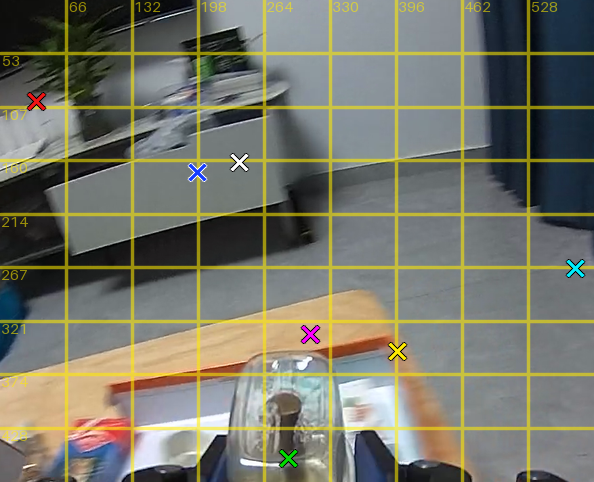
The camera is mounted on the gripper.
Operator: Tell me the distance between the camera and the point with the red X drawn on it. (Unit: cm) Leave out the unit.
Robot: 146.5
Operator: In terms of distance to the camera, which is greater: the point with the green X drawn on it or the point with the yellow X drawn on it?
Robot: point with the yellow X drawn on it
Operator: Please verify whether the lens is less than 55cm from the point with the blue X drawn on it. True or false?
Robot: false
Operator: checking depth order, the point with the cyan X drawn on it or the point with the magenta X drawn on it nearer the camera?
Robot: point with the magenta X drawn on it
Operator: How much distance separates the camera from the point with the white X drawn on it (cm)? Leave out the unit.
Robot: 123.1
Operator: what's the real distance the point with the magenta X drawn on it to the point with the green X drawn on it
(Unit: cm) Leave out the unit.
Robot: 34.6
